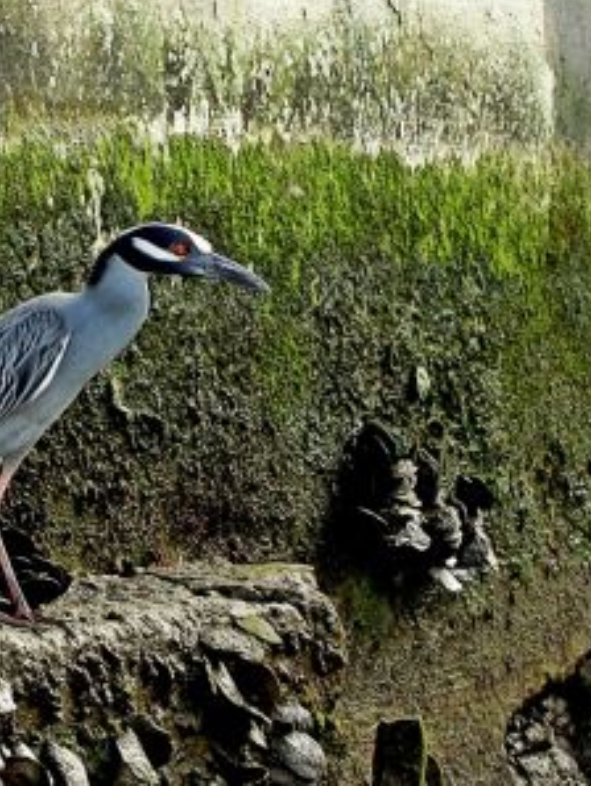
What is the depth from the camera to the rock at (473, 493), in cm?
647.1
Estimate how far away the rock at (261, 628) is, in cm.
499.2
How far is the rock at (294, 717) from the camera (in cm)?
494.9
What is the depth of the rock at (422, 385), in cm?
642.8
